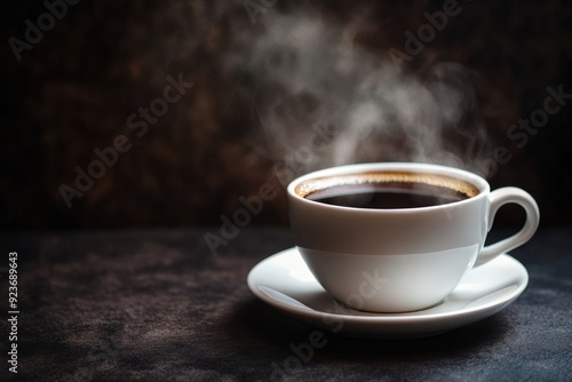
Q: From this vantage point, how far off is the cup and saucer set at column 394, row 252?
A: ~62.4 cm
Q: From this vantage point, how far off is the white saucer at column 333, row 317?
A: ~61.3 cm
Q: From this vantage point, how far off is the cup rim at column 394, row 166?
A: ~70.3 cm
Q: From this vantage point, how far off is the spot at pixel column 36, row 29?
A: ~83.5 cm
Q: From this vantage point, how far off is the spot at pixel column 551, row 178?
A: ~85.1 cm
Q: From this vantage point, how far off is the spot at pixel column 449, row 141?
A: ~83.9 cm
